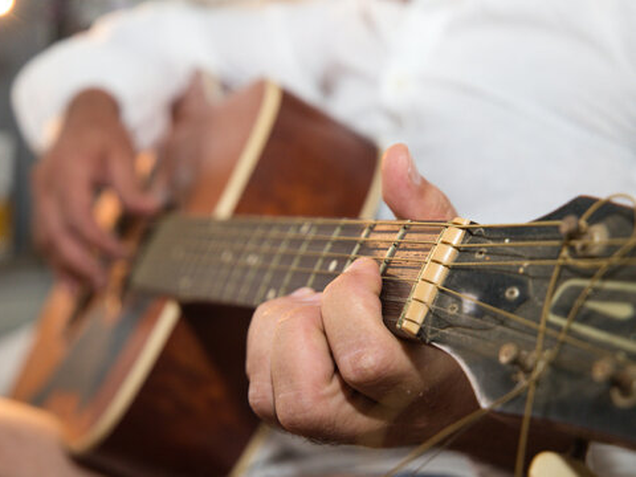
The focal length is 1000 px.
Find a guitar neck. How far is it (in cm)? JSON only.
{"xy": [277, 256], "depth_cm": 58.5}
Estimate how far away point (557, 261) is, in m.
0.404
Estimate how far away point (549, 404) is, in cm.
38.9
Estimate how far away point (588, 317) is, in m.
0.387
